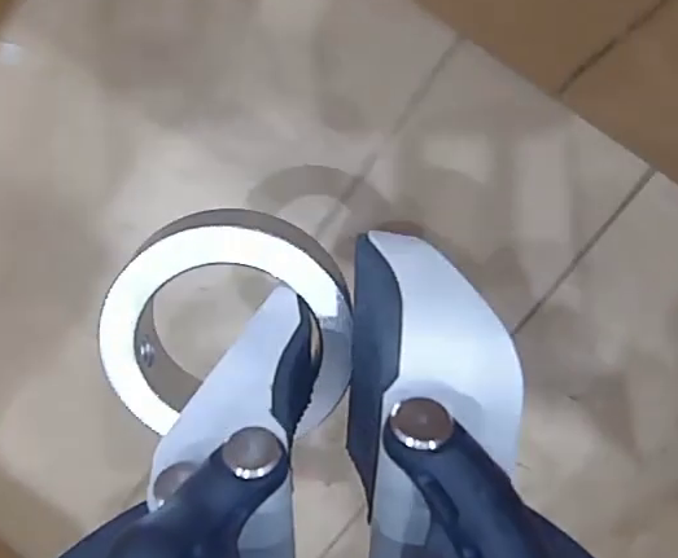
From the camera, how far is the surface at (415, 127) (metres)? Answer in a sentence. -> From the lens, the surface at (415, 127) is about 0.176 m away.
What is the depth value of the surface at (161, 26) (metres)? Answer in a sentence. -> The camera sees the surface at (161, 26) at a depth of 0.184 m.
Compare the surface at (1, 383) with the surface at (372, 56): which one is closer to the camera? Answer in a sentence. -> Of the surface at (1, 383) and the surface at (372, 56), the one in front from the camera's view is the surface at (372, 56).
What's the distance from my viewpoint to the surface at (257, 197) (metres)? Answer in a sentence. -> Seen from the camera, the surface at (257, 197) lies at a depth of 0.187 m.
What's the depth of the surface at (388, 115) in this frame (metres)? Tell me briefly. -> The depth at the surface at (388, 115) is 0.177 m.
